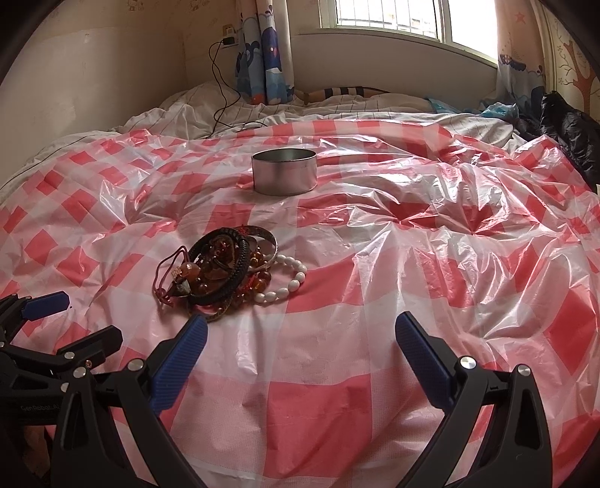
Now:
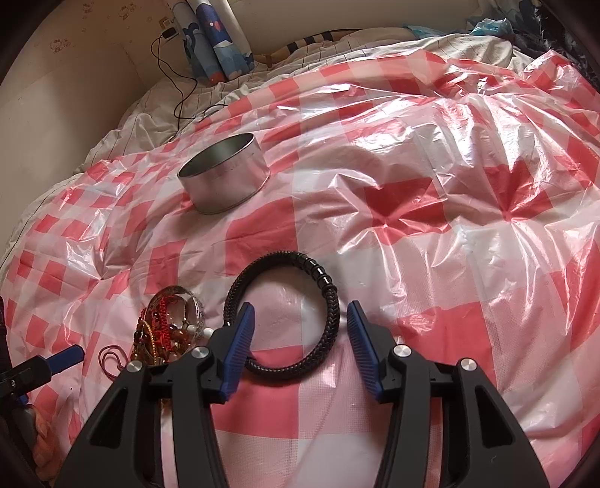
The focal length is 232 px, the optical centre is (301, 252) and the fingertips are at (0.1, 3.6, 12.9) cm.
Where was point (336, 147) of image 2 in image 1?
[372, 175]
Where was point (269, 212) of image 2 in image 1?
[330, 199]
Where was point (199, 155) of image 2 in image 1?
[267, 152]
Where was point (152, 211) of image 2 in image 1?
[209, 181]
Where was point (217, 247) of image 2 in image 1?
[290, 210]
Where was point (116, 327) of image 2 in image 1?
[165, 254]
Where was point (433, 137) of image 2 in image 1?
[433, 183]
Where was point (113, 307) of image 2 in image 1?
[162, 239]
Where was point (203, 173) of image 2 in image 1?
[276, 163]
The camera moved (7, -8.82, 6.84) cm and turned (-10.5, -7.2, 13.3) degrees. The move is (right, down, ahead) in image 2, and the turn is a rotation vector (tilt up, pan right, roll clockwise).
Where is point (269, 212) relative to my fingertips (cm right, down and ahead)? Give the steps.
In image 1: (330, 199)
Lens distortion: small
Corrected for the turn = (330, 199) rotated by (10.5, 7.2, -13.3) degrees = (343, 141)
Shift in x = 343 − 269 = 74 px
Pixels from centre = 343 − 301 = 42 px
Depth = (focal length × move right − pixels from centre × move ahead) ÷ shift = (232 × 7 − 42 × 6.84) ÷ 74 = (1624 − 287.28) ÷ 74 = 1336.72 ÷ 74 = 18.1 cm
Right of the camera = (x − centre x) × depth ÷ focal length = (269 − 301) × 18.1 ÷ 232 = -2.5 cm
Down from the camera = (y − centre y) × depth ÷ focal length = (212 − 252) × 18.1 ÷ 232 = -3.1 cm
From the fingertips = (right, down, depth) − fingertips = (-2.5, -3.1, 18.1) − (0.1, 3.6, 12.9) = (-2.6, -6.7, 5.2) cm
Is that point where the fingertips would close? no
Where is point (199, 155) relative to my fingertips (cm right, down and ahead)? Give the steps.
In image 1: (267, 152)
Lens distortion: too large to triangulate
Estimated depth ≈ 25.8 cm
Right of the camera ≈ -13.1 cm
Down from the camera ≈ -12.4 cm
From the fingertips = (right, down, depth) − fingertips = (-13.1, -12.4, 25.8) − (0.1, 3.6, 12.9) = (-13.2, -16.0, 12.9) cm
Is that point where the fingertips would close? no
